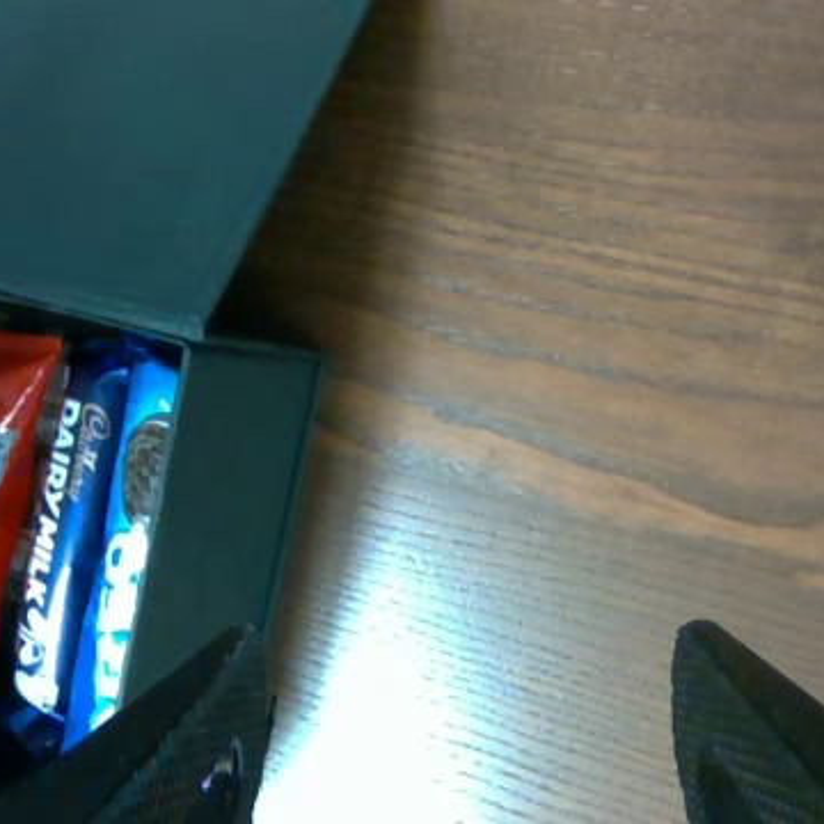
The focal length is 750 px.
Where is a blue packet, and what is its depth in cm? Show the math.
Pixel: (67, 525)
Endpoints: (37, 721), (97, 346)
Span in pixels = √((97 − 37)² + (721 − 346)²) = 380 px
Actual span ≈ 13.3 cm
Depth = focal length × actual span / span in pixels = 750 × 13.3 / 380 = 26.2 cm
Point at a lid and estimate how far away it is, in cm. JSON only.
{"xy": [26, 147], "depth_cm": 21.6}
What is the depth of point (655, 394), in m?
0.238
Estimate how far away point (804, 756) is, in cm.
6.1
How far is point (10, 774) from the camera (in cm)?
26.2
